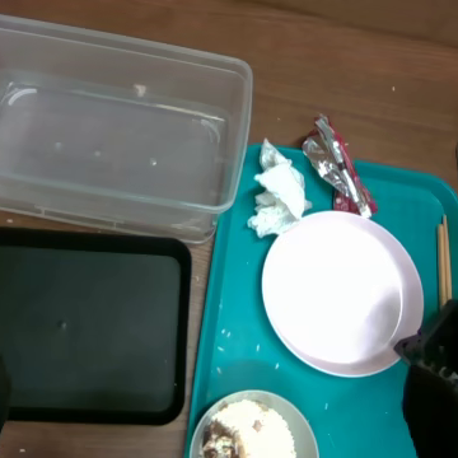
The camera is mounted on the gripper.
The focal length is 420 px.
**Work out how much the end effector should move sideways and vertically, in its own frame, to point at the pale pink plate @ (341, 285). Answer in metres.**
0.155 m to the right and 0.197 m down.

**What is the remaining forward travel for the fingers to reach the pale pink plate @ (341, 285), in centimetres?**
Approximately 33.3 cm.

